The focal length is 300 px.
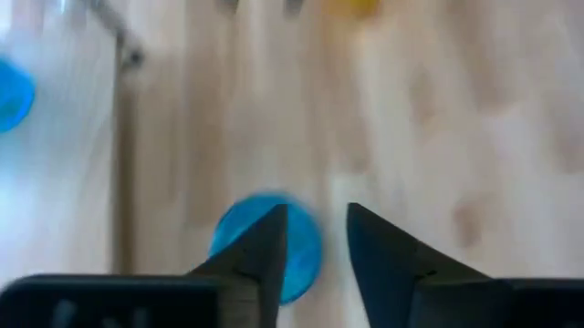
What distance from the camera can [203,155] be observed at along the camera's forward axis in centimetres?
25.4

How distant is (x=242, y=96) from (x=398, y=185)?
156mm

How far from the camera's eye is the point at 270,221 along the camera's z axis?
0.09 metres

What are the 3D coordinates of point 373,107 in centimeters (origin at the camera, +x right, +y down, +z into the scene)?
(7.0, -5.2, 26.0)

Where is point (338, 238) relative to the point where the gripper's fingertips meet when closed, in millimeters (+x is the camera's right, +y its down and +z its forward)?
(25, 38, 127)

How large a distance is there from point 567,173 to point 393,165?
143 mm

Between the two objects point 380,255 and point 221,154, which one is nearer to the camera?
point 380,255

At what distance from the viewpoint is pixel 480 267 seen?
0.749 ft

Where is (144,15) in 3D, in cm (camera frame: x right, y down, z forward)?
(-14.6, -14.8, 28.6)

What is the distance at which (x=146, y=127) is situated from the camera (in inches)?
10.28

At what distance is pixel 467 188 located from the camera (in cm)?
24.2

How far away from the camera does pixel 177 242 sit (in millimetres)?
238

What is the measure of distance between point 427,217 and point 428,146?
60 mm

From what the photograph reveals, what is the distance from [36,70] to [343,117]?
0.808 feet

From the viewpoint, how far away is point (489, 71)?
0.26m

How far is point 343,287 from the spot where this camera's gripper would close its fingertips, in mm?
143

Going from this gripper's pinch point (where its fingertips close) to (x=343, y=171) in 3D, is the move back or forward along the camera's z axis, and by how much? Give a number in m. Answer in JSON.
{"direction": "forward", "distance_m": 0.138}

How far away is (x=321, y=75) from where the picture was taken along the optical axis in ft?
0.88

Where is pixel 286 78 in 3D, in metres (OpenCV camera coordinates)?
(-0.006, -0.080, 0.268)

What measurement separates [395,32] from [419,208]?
164 millimetres

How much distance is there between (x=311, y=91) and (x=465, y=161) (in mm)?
144

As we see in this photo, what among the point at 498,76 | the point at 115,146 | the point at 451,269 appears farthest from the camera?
the point at 498,76

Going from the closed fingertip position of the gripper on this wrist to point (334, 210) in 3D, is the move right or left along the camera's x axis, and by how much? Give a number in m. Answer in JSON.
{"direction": "right", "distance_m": 0.023}

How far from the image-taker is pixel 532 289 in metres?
0.04

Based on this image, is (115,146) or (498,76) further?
(498,76)

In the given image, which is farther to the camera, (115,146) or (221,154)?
(221,154)

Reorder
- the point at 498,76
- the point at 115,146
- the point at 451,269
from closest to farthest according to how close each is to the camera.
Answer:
the point at 451,269 < the point at 115,146 < the point at 498,76
